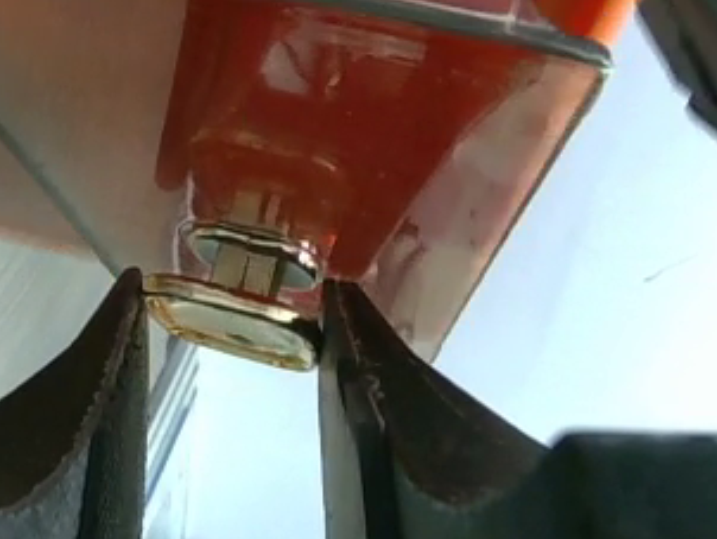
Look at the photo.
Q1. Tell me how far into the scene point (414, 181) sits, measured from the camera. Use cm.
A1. 10.5

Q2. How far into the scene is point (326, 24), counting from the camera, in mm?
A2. 77

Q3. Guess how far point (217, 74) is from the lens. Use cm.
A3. 8.9

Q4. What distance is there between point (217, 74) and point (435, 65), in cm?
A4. 2.2

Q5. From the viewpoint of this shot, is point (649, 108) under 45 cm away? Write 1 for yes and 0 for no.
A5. 0

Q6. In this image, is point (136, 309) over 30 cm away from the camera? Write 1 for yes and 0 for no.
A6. 0

